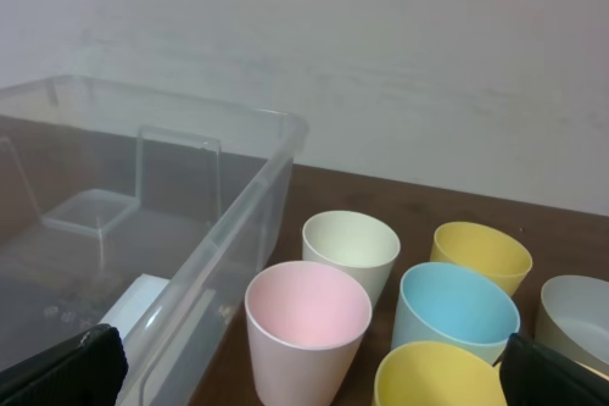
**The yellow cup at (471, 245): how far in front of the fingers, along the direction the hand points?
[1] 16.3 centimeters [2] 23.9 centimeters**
2

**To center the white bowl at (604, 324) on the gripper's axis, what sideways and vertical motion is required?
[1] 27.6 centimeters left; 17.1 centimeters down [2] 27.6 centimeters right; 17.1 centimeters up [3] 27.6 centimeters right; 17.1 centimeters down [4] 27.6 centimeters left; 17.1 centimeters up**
3

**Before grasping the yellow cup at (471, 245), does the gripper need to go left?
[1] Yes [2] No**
2

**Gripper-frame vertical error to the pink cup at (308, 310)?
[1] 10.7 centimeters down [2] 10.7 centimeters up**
1

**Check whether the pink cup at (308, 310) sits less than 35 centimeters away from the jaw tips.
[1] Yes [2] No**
1

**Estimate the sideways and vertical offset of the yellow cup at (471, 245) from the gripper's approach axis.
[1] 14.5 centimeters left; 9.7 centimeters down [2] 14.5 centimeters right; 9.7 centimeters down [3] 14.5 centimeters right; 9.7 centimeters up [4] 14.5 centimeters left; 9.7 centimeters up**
2

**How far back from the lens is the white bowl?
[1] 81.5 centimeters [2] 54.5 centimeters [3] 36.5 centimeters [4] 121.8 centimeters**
3

